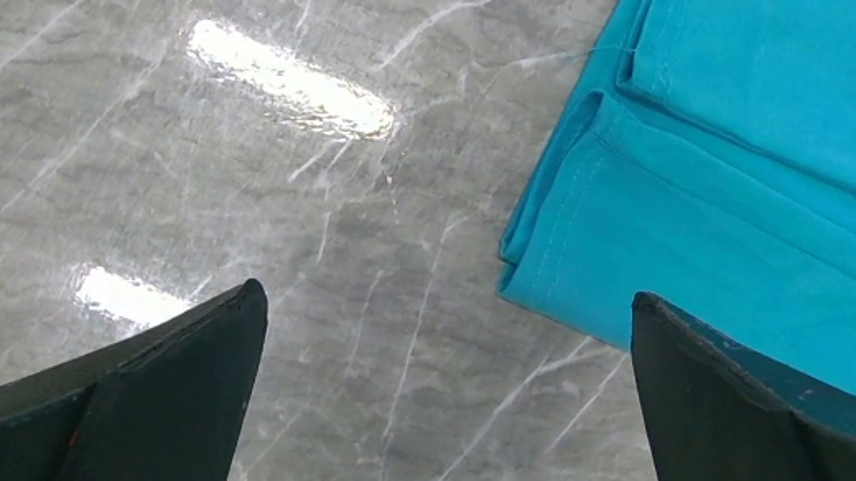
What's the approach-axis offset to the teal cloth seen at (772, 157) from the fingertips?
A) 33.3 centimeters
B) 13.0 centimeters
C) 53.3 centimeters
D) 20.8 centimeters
B) 13.0 centimeters
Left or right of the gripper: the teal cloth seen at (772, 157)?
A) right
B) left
A) right
